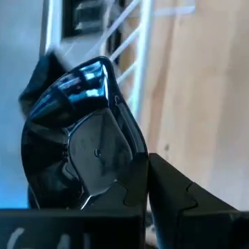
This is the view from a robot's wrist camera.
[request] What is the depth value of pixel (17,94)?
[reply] 80.6 inches.
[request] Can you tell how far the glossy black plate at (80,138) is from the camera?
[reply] 5.2 inches.
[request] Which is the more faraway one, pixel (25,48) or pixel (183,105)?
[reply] Pixel (25,48).
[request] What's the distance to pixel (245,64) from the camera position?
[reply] 11.8 inches.
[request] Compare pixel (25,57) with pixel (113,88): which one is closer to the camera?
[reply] Pixel (113,88).
